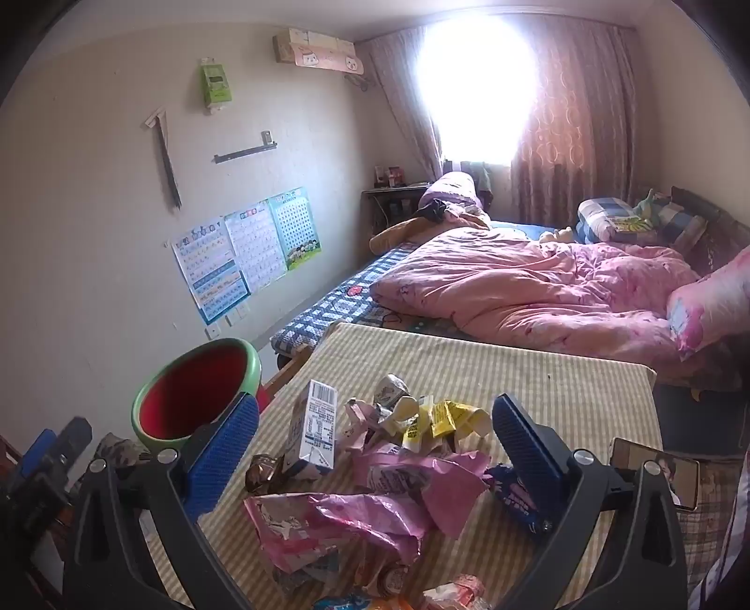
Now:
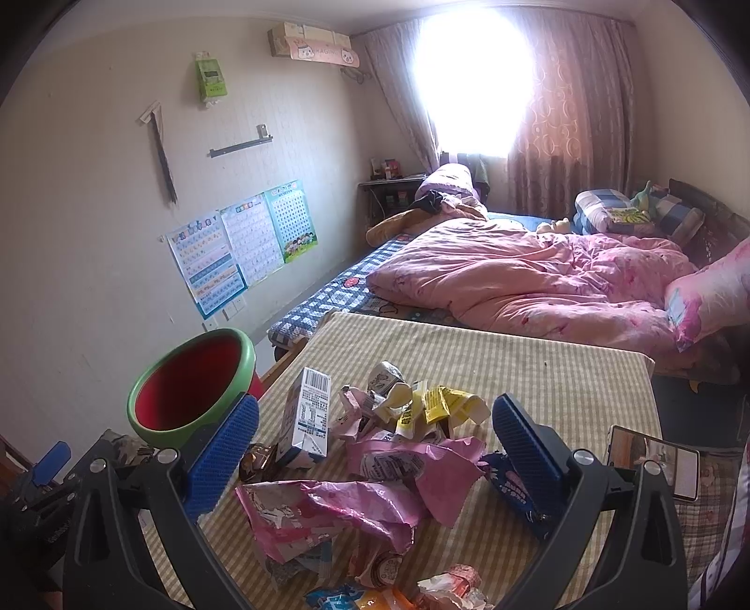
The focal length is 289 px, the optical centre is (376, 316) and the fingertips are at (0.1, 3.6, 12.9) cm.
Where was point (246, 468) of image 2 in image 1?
[252, 479]
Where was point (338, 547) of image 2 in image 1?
[344, 556]
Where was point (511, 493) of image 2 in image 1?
[514, 505]
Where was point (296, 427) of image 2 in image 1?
[304, 439]
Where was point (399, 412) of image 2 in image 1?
[405, 425]
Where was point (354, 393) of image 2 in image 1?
[360, 407]
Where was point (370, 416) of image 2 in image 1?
[376, 429]
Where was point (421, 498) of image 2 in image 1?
[427, 511]
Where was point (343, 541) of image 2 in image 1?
[349, 551]
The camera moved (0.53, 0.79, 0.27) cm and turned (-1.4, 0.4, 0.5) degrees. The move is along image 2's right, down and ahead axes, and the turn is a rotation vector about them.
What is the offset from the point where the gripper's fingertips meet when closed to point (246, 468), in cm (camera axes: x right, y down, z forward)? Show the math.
In image 1: (252, 479)
Lens distortion: too large to triangulate
Depth by eye ≈ 27.0 cm
Right of the camera ≈ -14.7 cm
Down from the camera ≈ 17.1 cm
From the fingertips = (right, down, depth) − fingertips = (-14.7, 17.1, 27.0) − (0.1, 3.6, 12.9) = (-14.8, 13.5, 14.1) cm
Between the fingers? no
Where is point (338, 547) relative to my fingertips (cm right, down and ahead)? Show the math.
In image 1: (344, 556)
Lens distortion: too large to triangulate
Depth by eye ≈ 20.0 cm
Right of the camera ≈ -3.5 cm
Down from the camera ≈ 21.0 cm
From the fingertips = (right, down, depth) − fingertips = (-3.5, 21.0, 20.0) − (0.1, 3.6, 12.9) = (-3.6, 17.4, 7.1) cm
Between the fingers? no
